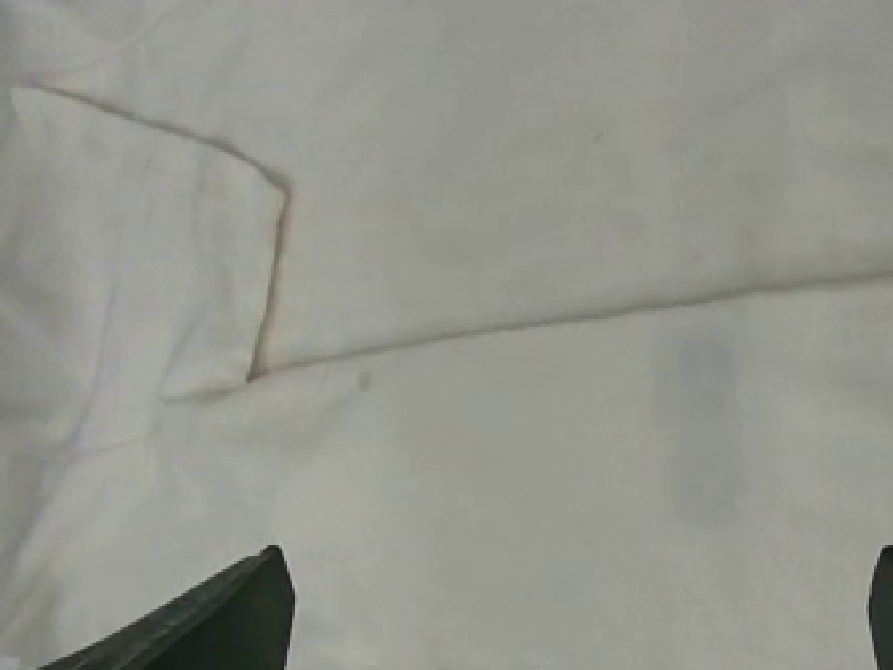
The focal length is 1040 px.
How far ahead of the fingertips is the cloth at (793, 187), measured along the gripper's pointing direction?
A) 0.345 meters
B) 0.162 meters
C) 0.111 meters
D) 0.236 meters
B)
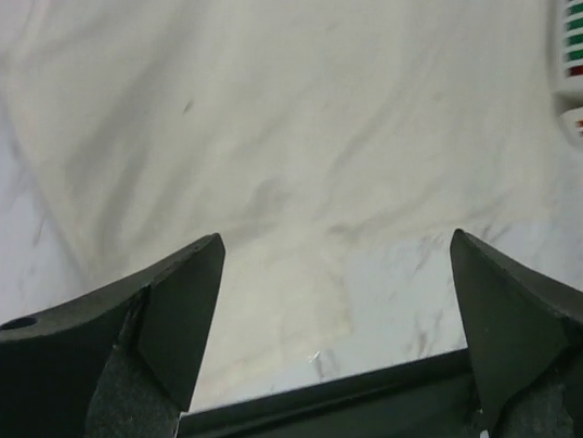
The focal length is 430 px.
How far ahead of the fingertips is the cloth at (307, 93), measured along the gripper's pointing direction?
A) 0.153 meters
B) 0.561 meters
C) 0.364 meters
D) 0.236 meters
D)
